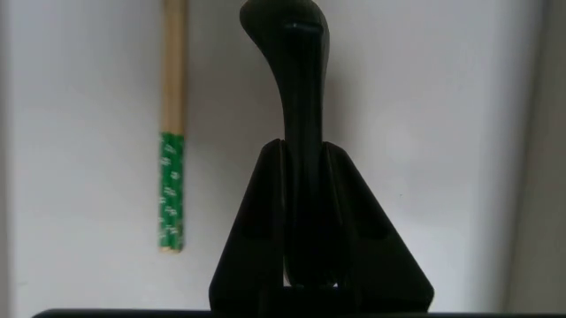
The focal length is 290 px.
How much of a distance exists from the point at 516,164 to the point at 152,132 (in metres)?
0.234

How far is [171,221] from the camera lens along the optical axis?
180 millimetres

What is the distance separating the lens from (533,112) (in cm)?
17.6

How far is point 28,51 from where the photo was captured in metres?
0.170

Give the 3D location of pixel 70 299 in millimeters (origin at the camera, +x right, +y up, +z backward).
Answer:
(-139, -92, -189)

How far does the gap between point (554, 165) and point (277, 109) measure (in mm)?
161

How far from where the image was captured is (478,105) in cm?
18.8

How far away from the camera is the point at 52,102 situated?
0.575 feet

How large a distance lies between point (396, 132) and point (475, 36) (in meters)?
0.076

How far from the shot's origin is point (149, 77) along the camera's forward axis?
181mm

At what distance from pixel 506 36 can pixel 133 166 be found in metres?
0.248

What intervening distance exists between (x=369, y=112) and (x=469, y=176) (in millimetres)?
80

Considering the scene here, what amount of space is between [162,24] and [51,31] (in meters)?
0.065

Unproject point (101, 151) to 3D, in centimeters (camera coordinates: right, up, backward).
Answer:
(-11.3, 0.5, -18.1)

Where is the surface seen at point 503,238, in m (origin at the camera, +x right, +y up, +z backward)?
(0.147, -0.053, -0.190)

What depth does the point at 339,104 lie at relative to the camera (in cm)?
18.7

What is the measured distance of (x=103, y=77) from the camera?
179mm

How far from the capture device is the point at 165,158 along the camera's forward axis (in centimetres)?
17.8
